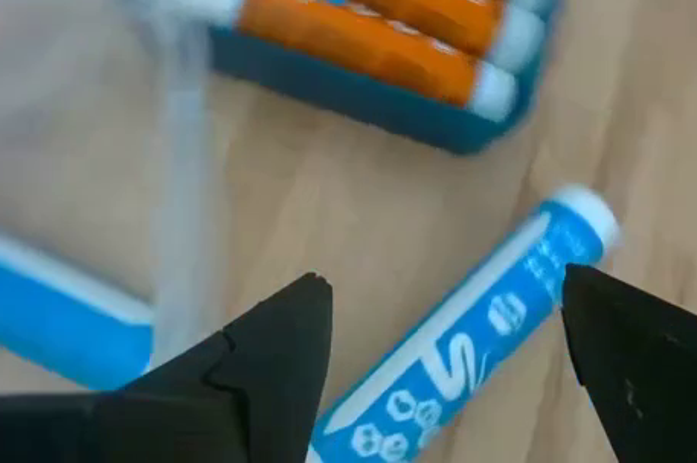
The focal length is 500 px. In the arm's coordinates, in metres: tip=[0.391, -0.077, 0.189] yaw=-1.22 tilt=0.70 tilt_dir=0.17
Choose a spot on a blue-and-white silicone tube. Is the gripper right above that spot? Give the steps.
Blue-and-white silicone tube: pixel (493, 325)
Spot straight below the gripper: (364, 334)
Offset right in the picture ≈ 0.065 m
Offset up in the picture ≈ 0.003 m
Picture right, in the arm's axes = (cos(yaw), sin(yaw)) = (cos(-1.22), sin(-1.22)) = (0.344, -0.939)
Picture up, in the arm's axes = (-sin(yaw), cos(yaw)) = (0.939, 0.344)
Move = offset right × picture right + offset up × picture up = 0.065 × (0.344, -0.939) + 0.003 × (0.939, 0.344) = (0.025, -0.060) m
New position = tip + move = (0.391, -0.077) + (0.025, -0.060) = (0.416, -0.137) m
Distance to move = √(0.025² + (-0.060)²) = 0.065 m
Lined up (within 0.02 m)? 0.065 ≥ 0.02, so no
